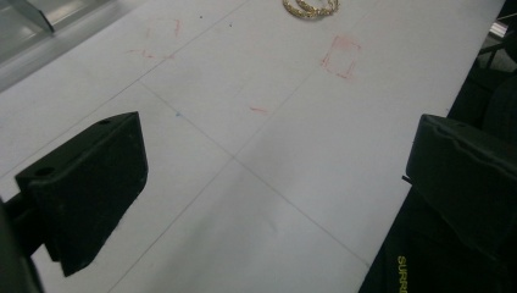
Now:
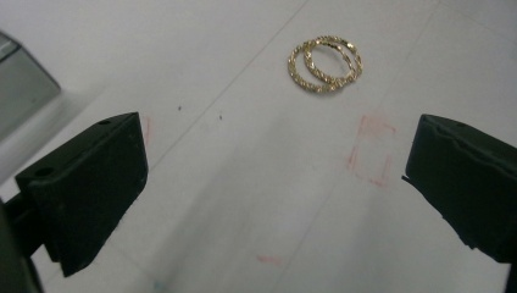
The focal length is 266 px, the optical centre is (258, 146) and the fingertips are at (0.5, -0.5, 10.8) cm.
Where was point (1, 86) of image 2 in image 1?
out of view
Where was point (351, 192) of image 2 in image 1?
[323, 79]
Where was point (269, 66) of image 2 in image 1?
out of view
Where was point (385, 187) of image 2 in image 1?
[349, 79]
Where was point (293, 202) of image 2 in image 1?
[279, 80]
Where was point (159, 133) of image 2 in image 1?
[185, 30]
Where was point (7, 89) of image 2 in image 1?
out of view
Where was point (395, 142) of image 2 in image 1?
[359, 54]
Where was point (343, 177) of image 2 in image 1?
[317, 70]
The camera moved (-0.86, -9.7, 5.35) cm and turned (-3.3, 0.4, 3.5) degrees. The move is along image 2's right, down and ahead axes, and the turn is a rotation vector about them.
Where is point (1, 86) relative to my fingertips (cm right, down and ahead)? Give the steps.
In image 1: out of view, so can't triangulate
Depth by eye ~ 13.1 cm
Right of the camera ~ -12.8 cm
Down from the camera ~ -3.0 cm
From the fingertips = (right, down, depth) - fingertips = (-12.8, -3.0, 13.1) - (0.5, -0.5, 10.8) = (-13.3, -2.5, 2.3) cm
Between the fingers? no
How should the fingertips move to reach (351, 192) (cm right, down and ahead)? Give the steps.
In image 1: (323, 79)
Lens distortion: small
Corrected for the turn = (323, 79) rotated by (3.3, -0.4, -3.5) degrees = (317, 59)
Shift in y = 59 - 192 = -133 px
Pixels from centre = 59 - 146 = -87 px
Depth = (focal length * move down - pixels from centre * move ahead) / shift = (266 * (-9.7) - (-87) * 5.35) / (-133) = (-2580.2 - (-465.45)) / (-133) = -2114.75 / (-133) = 15.9 cm
Right of the camera = (x - centre x) * depth / focal length = (351 - 258) * 15.9 / 266 = 5.6 cm
Down from the camera = (y - centre y) * depth / focal length = (192 - 146) * 15.9 / 266 = 2.7 cm
From the fingertips = (right, down, depth) - fingertips = (5.6, 2.7, 15.9) - (0.5, -0.5, 10.8) = (5.1, 3.2, 5.1) cm
Between the fingers? no
